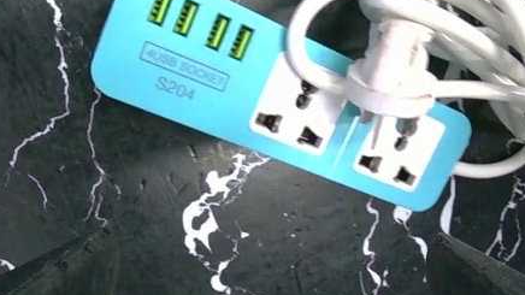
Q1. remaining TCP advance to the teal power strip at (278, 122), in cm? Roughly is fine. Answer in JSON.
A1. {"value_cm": 7}

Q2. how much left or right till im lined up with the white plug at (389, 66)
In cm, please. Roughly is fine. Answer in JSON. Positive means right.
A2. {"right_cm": 4}

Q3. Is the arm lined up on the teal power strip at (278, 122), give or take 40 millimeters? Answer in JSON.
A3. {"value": true}

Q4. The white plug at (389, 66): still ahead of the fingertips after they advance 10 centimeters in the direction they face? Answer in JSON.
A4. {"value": false}

